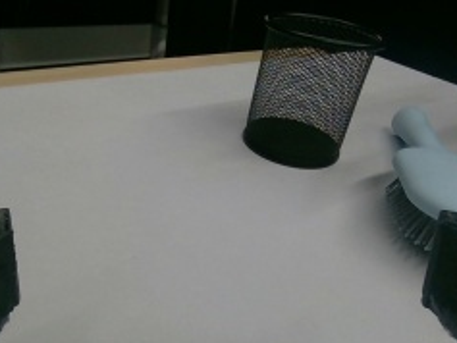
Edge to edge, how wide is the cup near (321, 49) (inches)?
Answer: 2.9
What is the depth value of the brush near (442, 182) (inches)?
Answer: 9.6
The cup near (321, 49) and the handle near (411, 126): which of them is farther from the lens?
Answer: handle
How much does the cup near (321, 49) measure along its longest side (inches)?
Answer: 5.0
